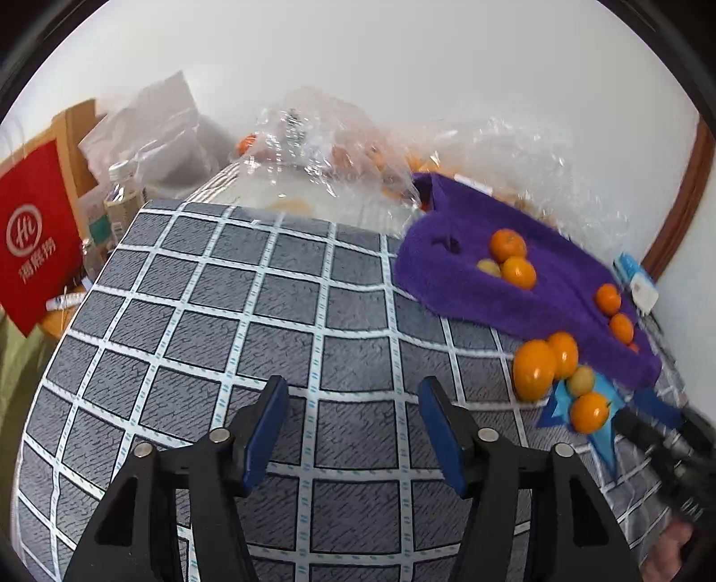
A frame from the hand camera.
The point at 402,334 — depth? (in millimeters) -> 160 mm.
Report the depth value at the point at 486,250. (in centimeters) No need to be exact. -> 25 cm.
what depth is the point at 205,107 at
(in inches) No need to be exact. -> 14 in.
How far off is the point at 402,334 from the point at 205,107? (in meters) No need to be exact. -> 0.53 m.
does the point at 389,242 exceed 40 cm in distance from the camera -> No.
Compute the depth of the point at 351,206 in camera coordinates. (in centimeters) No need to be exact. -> 25 cm.
